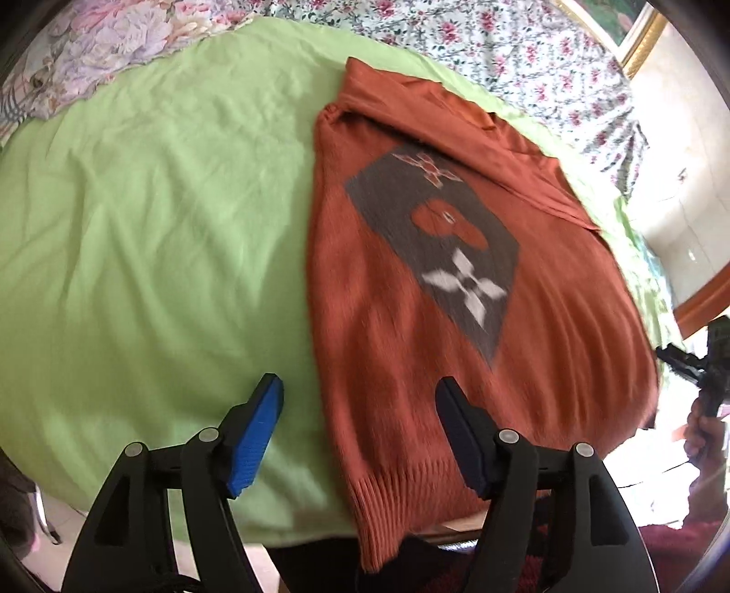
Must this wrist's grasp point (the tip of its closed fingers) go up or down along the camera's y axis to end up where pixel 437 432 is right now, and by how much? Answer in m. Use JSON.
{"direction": "down", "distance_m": 0.028}

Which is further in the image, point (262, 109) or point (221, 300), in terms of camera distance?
point (262, 109)

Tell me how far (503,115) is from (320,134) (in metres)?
0.512

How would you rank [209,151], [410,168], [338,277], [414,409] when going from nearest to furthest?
1. [414,409]
2. [338,277]
3. [209,151]
4. [410,168]

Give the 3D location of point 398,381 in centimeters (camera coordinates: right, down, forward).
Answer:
(1.9, 3.6, 13.4)

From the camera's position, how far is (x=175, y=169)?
0.157m

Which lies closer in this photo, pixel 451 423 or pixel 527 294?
pixel 451 423

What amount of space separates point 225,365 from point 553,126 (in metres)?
0.853

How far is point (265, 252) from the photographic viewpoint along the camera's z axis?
156 millimetres

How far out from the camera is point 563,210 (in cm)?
34.0

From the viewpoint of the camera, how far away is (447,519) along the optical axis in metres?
0.112

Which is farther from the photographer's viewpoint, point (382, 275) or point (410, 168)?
point (410, 168)

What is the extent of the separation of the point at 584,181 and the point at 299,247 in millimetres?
764

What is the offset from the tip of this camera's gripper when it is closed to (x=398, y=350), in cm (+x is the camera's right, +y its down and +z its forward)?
(2.0, -1.3, 1.2)

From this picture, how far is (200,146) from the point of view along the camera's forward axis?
0.575ft

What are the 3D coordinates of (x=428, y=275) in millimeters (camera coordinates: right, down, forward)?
(44, -20, 177)

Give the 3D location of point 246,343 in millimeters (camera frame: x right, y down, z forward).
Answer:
(-55, 18, 130)

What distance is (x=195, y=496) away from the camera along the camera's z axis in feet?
0.158

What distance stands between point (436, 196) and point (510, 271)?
9.3cm

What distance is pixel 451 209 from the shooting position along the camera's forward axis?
0.229 metres

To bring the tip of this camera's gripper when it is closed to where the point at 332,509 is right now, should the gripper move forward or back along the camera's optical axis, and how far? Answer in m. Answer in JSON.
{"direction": "back", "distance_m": 0.023}

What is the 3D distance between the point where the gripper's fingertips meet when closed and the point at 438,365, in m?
0.046

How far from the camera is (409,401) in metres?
0.132

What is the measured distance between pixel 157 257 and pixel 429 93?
0.460 m

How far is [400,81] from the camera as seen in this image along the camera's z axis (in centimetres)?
34.1

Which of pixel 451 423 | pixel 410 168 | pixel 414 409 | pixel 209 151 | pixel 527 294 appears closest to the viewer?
pixel 451 423

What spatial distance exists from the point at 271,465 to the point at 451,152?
326 mm
